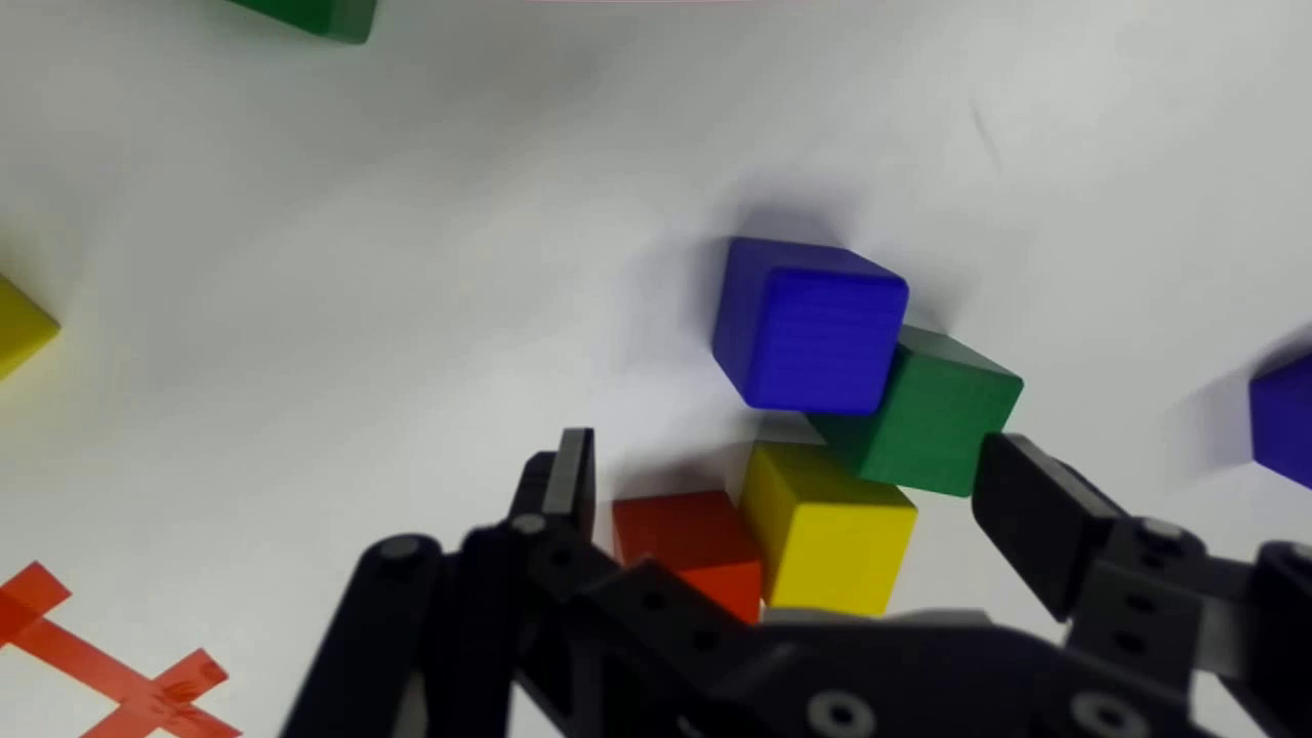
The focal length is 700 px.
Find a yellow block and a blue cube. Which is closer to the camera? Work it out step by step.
Yellow block: at (831, 521), depth ~ 25.8 cm
Blue cube: at (813, 300), depth ~ 22.3 cm
Depths: 22.3 < 25.8
Answer: blue cube
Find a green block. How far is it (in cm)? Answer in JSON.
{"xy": [908, 447], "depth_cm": 25.1}
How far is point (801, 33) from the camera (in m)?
0.242
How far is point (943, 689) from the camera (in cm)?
7.7
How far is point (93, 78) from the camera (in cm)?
21.3
